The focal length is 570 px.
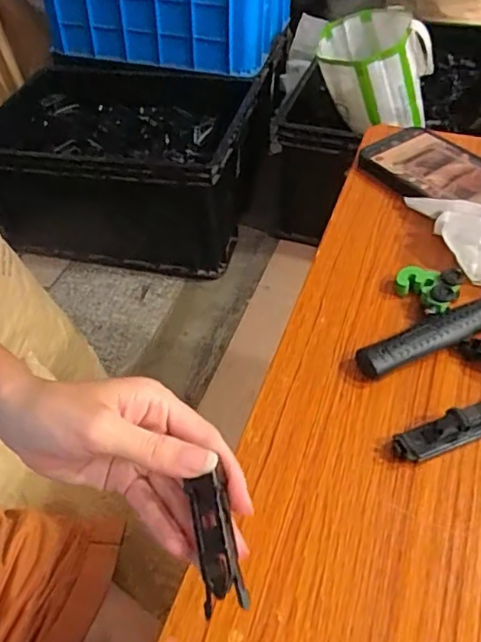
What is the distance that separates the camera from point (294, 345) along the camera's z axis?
401 millimetres

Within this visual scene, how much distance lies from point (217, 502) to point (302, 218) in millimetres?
1564

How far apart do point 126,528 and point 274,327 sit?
27.61 inches

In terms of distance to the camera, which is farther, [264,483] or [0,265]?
[0,265]

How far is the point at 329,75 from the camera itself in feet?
3.68

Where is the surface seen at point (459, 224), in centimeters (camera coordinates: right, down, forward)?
(16.3, -7.4, 43.3)

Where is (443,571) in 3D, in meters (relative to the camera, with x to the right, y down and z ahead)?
(0.101, 0.125, 0.308)

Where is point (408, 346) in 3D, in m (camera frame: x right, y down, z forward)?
(0.108, 0.015, 0.379)

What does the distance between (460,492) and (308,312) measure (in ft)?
0.49

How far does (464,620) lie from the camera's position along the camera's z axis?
0.965ft

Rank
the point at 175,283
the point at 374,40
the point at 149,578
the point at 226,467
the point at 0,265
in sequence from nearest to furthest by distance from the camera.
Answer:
the point at 226,467 < the point at 149,578 < the point at 0,265 < the point at 374,40 < the point at 175,283

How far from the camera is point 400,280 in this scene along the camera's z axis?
16.77 inches

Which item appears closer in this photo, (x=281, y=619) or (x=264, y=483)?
(x=281, y=619)

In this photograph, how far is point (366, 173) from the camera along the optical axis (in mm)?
526

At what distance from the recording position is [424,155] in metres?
0.53

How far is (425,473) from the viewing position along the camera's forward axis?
34.3 cm

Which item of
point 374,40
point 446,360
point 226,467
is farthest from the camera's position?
point 374,40

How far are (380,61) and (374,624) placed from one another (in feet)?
3.16

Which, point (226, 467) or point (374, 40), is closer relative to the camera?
point (226, 467)

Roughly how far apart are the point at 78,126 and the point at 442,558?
141.7 centimetres

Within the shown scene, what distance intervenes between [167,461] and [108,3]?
1458mm

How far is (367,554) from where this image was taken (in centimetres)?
31.4

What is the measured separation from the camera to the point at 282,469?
344 mm
